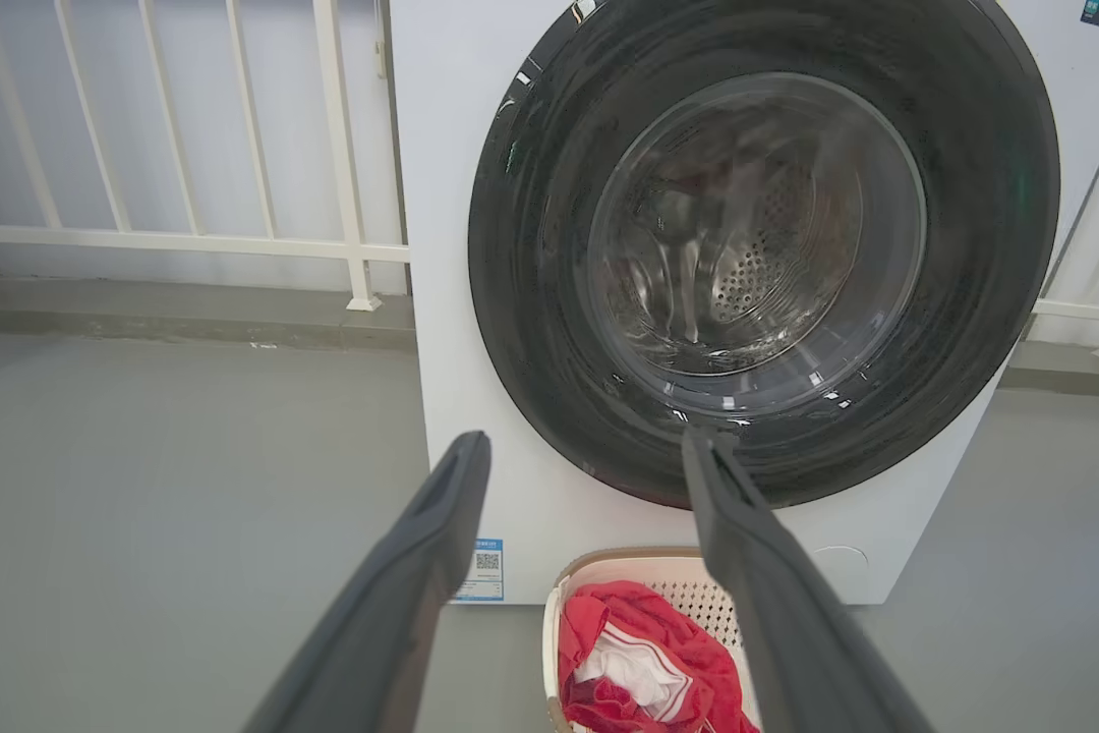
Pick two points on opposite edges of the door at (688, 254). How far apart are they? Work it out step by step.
Physical size ≈ 45.6 cm
Opposite edges: (468, 254), (1050, 254)
Apparent size = 1050 - 468 = 582 px
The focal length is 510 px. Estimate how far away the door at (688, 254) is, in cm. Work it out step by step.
Depth = focal length · physical size / apparent size = 510 · 45.6 / 582 = 40.0 cm
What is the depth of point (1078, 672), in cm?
59.0
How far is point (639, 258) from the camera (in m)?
0.447
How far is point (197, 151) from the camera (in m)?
1.065
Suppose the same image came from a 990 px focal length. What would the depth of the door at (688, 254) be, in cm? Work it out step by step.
Depth = focal length · physical size / apparent size = 990 · 45.6 / 582 = 77.6 cm
